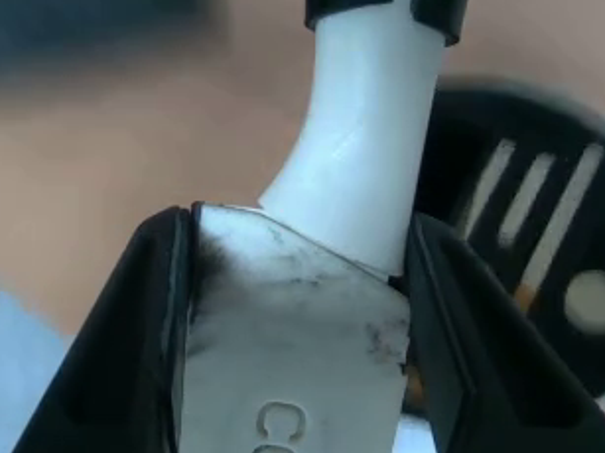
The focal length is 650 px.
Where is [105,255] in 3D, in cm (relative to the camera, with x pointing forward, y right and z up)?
(49.5, -15.7, -2.2)

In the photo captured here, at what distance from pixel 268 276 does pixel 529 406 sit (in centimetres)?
5.0

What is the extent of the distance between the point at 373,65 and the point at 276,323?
0.163ft

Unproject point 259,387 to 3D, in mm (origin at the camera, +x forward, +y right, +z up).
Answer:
(120, -8, -30)

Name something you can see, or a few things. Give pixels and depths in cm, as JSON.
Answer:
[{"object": "knife", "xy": [300, 385], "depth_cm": 12.0}]

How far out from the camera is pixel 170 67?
0.58m

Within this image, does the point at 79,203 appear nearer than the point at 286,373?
No

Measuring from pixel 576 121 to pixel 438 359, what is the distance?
0.633 feet

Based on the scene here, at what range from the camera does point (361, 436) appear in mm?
123

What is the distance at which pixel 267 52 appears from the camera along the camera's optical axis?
0.57 metres

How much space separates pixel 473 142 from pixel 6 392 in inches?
50.95

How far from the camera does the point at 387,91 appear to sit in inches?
4.62

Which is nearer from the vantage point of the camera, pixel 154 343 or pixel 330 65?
pixel 154 343

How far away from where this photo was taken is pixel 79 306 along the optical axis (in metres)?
0.48

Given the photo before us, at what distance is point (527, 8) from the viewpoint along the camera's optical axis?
55.6cm

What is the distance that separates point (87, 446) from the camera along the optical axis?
7.2cm

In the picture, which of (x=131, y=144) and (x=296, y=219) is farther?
(x=131, y=144)

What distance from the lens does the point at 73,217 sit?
0.52 meters
